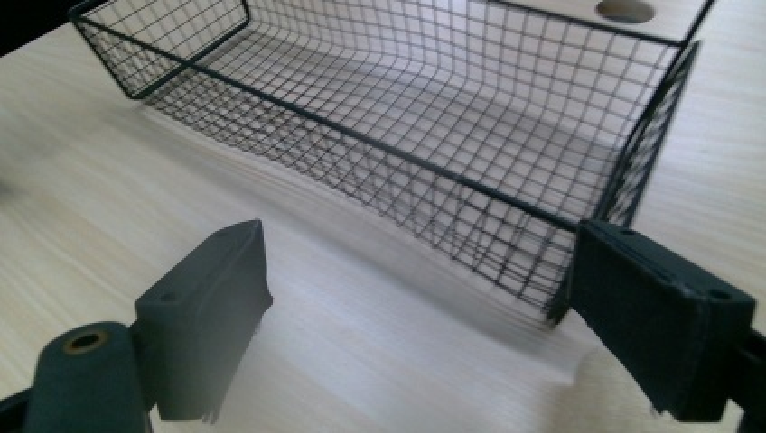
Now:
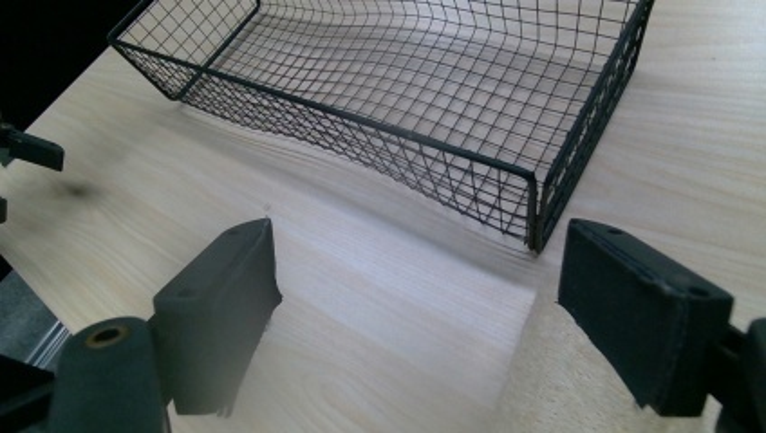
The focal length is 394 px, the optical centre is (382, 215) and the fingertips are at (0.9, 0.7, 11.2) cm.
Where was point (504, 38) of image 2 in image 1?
[511, 100]
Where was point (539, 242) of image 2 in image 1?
[558, 312]
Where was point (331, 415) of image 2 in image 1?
out of view
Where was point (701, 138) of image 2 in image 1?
[705, 224]
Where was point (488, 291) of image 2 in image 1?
[501, 362]
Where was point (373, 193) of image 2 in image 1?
[368, 237]
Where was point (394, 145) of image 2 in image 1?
[404, 175]
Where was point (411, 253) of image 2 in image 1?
[412, 309]
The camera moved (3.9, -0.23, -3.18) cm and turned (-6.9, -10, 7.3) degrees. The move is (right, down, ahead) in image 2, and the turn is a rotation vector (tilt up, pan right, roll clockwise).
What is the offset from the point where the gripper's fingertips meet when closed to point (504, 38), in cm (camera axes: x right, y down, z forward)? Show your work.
Same point in image 1: (511, 100)
Lens distortion: small
Without the rotation = (511, 100) rotated by (6.9, 10, -7.3) degrees = (580, 13)
Shift in x = 580 - 504 = 76 px
Pixels from centre = 580 - 382 = 198 px
Depth = (focal length × move right - pixels from centre × move ahead) / shift = (394 × 3.9 - 198 × (-3.18)) / 76 = (1536.6 - (-629.64)) / 76 = 2166.24 / 76 = 28.5 cm
Right of the camera ≈ 9.0 cm
Down from the camera ≈ -13.0 cm
Offset = (right, down, depth) - fingertips = (9.0, -13.0, 28.5) - (0.9, 0.7, 11.2) = (8.1, -13.7, 17.3) cm
If I closed now, would that point be between the fingertips? no
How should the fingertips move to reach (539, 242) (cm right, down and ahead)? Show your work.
Same point in image 1: (558, 312)
Lens distortion: small
Without the rotation = (558, 312) rotated by (6.9, 10, -7.3) degrees = (653, 241)
Shift in x = 653 - 539 = 114 px
Pixels from centre = 653 - 382 = 271 px
Depth = (focal length × move right - pixels from centre × move ahead) / shift = (394 × 3.9 - 271 × (-3.18)) / 114 = (1536.6 - (-861.78)) / 114 = 2398.38 / 114 = 21.0 cm
Right of the camera = (x - centre x) × depth / focal length = (539 - 382) × 21.0 / 394 = 8.4 cm
Down from the camera = (y - centre y) × depth / focal length = (242 - 215) × 21.0 / 394 = 1.4 cm
Offset = (right, down, depth) - fingertips = (8.4, 1.4, 21.0) - (0.9, 0.7, 11.2) = (7.5, 0.7, 9.8) cm
If I closed now, would that point be between the fingertips? no
